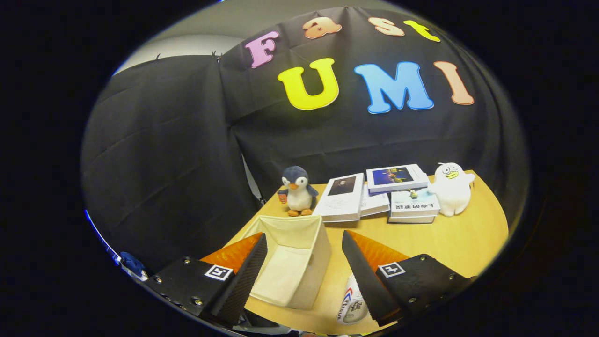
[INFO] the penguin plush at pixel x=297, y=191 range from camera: 0.610 m
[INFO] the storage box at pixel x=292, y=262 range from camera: 0.421 m
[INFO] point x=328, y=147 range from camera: 0.836 m
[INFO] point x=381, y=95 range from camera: 0.580 m
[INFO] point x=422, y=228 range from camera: 0.347 m
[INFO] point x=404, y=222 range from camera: 0.409 m
